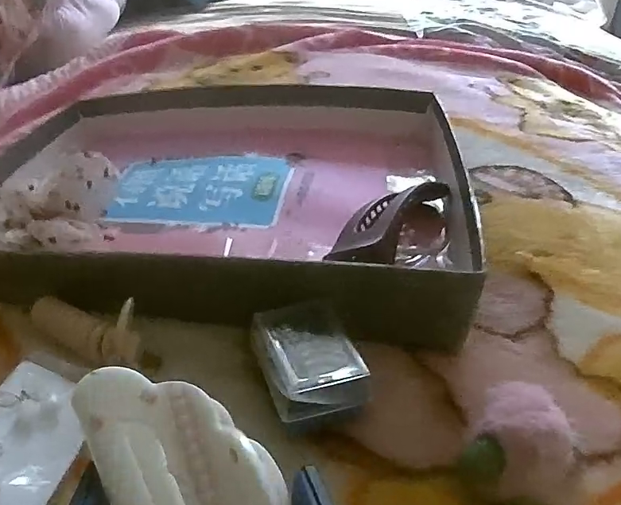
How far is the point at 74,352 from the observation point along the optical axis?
186 mm

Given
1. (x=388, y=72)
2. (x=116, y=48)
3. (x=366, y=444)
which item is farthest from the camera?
(x=116, y=48)

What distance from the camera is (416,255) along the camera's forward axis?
23.9 cm

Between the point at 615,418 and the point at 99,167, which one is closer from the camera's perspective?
the point at 615,418

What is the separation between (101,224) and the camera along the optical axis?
0.883ft

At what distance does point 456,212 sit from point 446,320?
7.5cm

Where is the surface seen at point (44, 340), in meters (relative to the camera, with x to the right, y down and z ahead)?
(-0.119, 0.037, 0.193)

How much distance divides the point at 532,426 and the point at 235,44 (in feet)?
2.020

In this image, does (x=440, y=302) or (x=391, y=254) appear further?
(x=391, y=254)

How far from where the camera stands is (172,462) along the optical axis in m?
0.087

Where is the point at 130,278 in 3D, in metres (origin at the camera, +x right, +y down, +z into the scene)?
(-0.073, 0.010, 0.190)

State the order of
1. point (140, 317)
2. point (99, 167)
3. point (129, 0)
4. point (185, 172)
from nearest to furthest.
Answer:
point (140, 317), point (99, 167), point (185, 172), point (129, 0)

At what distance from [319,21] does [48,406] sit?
0.907 m

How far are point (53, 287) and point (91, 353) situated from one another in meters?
0.046

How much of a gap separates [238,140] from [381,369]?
0.231 m

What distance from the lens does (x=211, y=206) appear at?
28.0cm

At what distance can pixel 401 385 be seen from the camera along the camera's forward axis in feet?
0.586

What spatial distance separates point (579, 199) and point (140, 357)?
0.303 meters

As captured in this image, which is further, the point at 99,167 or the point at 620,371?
the point at 99,167

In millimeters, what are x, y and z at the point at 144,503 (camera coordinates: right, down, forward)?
(-31, 47, 80)

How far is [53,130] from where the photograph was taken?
0.355 metres

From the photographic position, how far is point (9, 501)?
116 millimetres

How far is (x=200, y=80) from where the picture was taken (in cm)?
51.5
